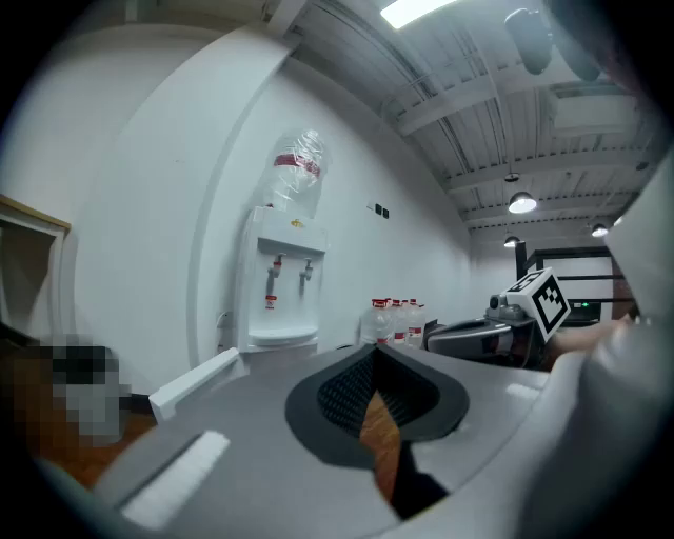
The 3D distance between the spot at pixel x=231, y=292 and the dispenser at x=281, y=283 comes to 0.42 meters.
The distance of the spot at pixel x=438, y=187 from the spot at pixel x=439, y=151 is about 0.74 meters.
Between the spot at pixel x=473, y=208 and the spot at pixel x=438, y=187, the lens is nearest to the spot at pixel x=438, y=187.
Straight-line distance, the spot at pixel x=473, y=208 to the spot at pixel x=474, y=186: 1.67 meters.
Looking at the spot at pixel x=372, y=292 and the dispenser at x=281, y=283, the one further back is the spot at pixel x=372, y=292.
